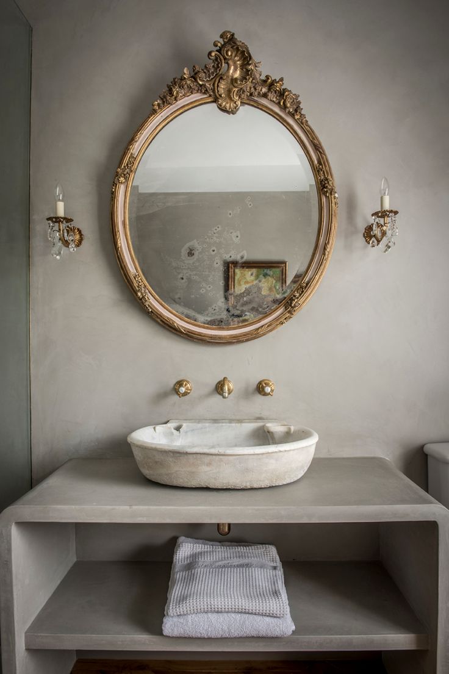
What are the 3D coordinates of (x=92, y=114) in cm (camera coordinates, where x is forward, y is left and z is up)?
(158, 46, 77)

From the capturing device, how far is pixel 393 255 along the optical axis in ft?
5.20

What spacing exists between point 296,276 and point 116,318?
64cm

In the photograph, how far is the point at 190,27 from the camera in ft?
5.11

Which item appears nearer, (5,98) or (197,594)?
(197,594)

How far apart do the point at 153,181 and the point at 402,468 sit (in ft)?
4.29

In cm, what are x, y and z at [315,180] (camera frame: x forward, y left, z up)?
(155, -31, 53)

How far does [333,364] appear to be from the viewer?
159cm

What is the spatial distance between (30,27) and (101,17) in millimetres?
249

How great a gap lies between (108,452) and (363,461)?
34.1 inches

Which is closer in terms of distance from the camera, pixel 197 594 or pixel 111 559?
pixel 197 594

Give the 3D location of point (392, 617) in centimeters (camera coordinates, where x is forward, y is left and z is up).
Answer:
(122, -45, -75)

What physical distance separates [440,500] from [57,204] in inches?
61.5

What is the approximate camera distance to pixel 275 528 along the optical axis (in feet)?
5.16

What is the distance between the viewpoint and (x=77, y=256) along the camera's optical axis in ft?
5.21

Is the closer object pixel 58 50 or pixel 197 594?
pixel 197 594

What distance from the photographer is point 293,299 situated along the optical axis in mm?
1534

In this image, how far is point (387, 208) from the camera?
1.48 meters

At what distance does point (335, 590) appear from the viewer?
136cm

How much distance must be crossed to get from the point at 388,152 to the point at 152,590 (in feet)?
5.29

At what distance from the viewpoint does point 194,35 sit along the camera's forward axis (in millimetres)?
1558
